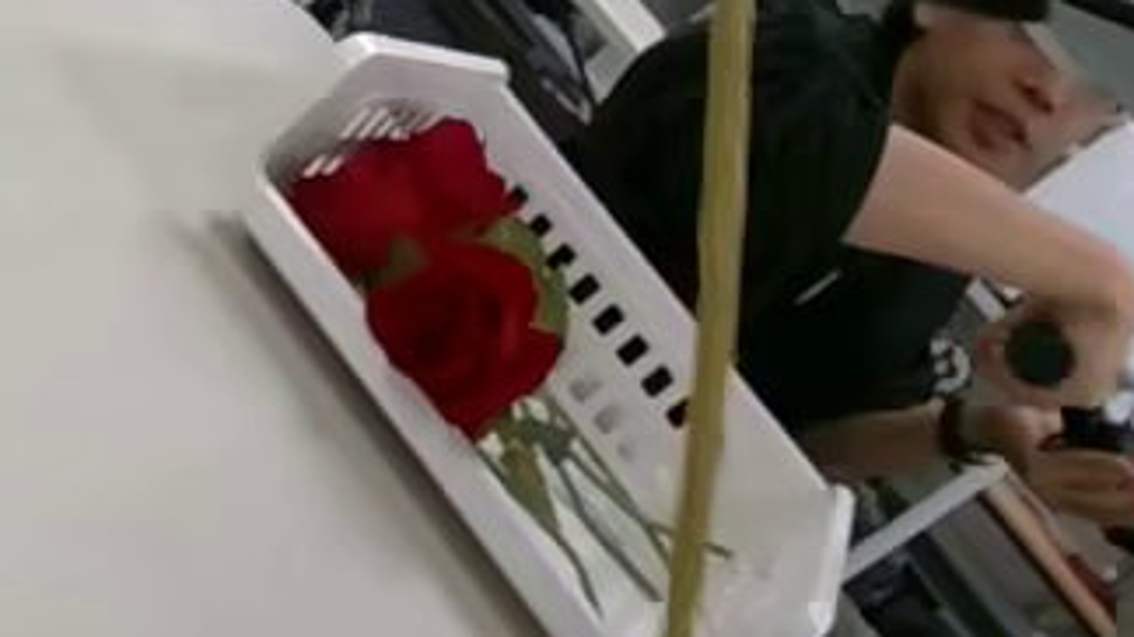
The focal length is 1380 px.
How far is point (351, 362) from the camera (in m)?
0.688
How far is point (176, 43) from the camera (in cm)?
85.5
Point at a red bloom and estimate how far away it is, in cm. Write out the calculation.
Pixel: (467, 330)
Edges: (420, 269), (528, 393)
Apparent size = sqrt((528 - 420)**2 + (393 - 269)**2) = 164 px
Physical size ~ 8.0 cm
Depth = focal length * physical size / apparent size = 1380 * 8.0 / 164 = 67.3 cm
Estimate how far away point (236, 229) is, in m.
0.737
